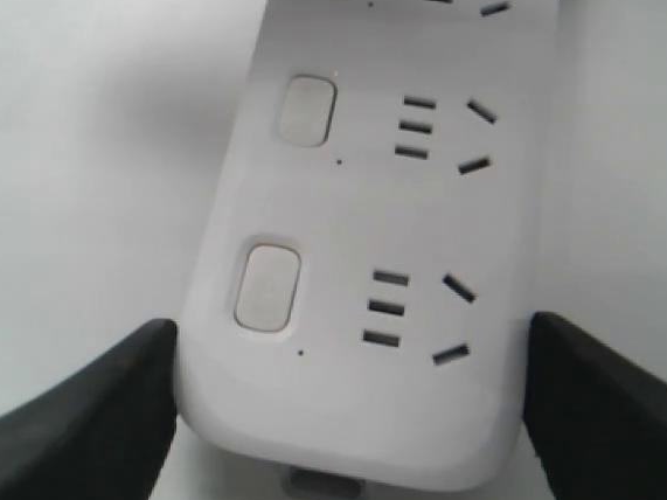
Can you see whether point (403, 356) or point (5, 259) is farther from the camera?
Answer:
Looks like point (5, 259).
Please report the distance between the lens and point (152, 50).
Answer:
Close to 0.164 m.
closer to camera: point (233, 368) or point (69, 316)?
Answer:
It's point (233, 368).
camera to point (291, 358) distance pls
Answer:
Maybe 0.111 m.
Is point (604, 69) less than 0.21 m out from the lens?
Answer:
yes
